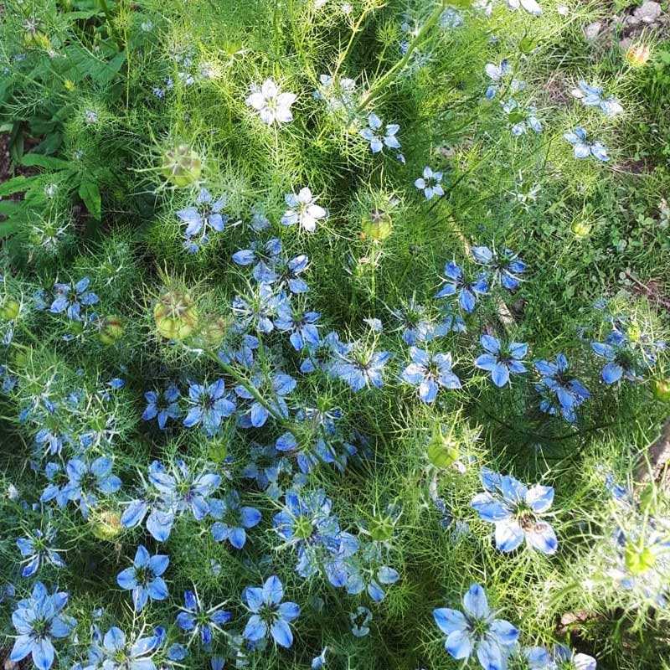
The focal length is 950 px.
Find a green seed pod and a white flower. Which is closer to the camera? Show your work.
Green seed pod: pixel (175, 315), depth ≈ 46.5 cm
White flower: pixel (271, 102), depth ≈ 59.8 cm
Comparison: 46.5 < 59.8
Closer: green seed pod
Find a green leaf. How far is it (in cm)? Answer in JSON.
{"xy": [44, 162], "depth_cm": 74.0}
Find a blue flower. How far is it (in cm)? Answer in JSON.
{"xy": [516, 512], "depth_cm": 47.7}
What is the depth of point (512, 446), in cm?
61.5
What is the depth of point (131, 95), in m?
0.754
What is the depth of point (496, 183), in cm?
70.3
